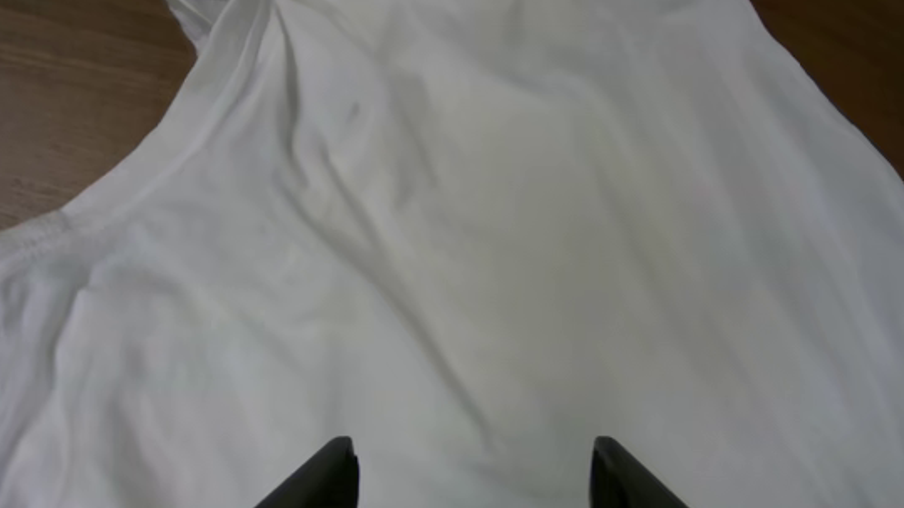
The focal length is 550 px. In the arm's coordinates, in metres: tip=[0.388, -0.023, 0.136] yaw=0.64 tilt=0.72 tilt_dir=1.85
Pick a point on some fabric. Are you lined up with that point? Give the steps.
Fabric: at (502, 225)
Where the gripper would land if it went straight down: (376, 417)
Offset right in the image ≈ 0.056 m
Offset up in the image ≈ 0.090 m
Image right, in the arm's axes = (cos(yaw), sin(yaw)) = (cos(0.64), sin(0.64)) = (0.802, 0.597)
Image up, in the arm's axes = (-sin(yaw), cos(yaw)) = (-0.597, 0.802)
Move = offset right * image right + offset up * image up = 0.056 * (0.802, 0.597) + 0.090 * (-0.597, 0.802) = (-0.009, 0.106) m
New position = tip + move = (0.388, -0.023) + (-0.009, 0.106) = (0.379, 0.083) m
Distance to move = sqrt((-0.009)^2 + 0.106^2) = 0.106 m
Lined up (within 0.02 m)? 0.106 >= 0.02, so no
